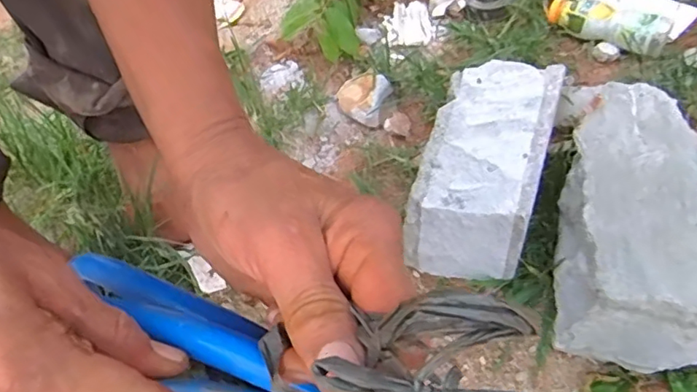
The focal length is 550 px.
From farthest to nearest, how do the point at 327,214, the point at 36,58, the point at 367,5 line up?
the point at 367,5
the point at 36,58
the point at 327,214

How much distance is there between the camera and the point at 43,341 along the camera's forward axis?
0.172 metres

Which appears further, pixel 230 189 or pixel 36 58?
pixel 36 58

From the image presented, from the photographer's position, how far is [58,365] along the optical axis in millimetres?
171

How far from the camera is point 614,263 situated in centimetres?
54.1

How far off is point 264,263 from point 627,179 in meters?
0.546

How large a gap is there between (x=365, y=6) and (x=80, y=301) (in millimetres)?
944

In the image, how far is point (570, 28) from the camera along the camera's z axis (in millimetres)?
974

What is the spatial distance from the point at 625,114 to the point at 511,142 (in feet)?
0.497

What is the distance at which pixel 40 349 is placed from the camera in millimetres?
170

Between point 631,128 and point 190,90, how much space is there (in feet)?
1.964

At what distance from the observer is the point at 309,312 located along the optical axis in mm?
200

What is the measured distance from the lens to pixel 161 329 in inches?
9.12

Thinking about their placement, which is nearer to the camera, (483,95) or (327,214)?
(327,214)

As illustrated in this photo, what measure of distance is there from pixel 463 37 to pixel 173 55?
80.3 cm

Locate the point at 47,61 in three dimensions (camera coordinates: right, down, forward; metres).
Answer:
(-0.300, -0.133, 0.541)

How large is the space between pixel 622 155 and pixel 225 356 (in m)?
0.576

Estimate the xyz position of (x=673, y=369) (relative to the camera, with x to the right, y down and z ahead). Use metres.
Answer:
(0.347, 0.187, 0.609)

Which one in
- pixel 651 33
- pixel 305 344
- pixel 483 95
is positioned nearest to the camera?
pixel 305 344

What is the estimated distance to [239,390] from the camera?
225mm

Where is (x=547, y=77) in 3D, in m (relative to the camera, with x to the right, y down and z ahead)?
(0.252, -0.149, 0.729)

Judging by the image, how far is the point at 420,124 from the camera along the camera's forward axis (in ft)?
2.858

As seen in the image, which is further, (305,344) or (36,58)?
(36,58)
